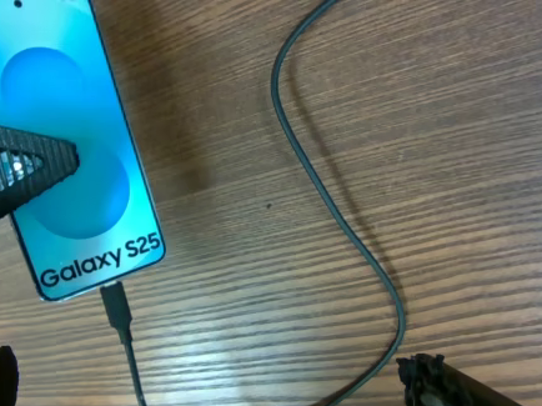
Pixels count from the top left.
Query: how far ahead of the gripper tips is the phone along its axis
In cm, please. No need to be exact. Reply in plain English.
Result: The phone lies ahead of the gripper tips, along the gripper axis, by 13 cm.
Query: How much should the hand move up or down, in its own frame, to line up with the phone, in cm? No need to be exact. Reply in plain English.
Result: Relative to where the jaws point in the wrist view, the phone is 7 cm up.
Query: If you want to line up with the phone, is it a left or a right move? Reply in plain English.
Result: From the hand's current position, the phone is to the left.
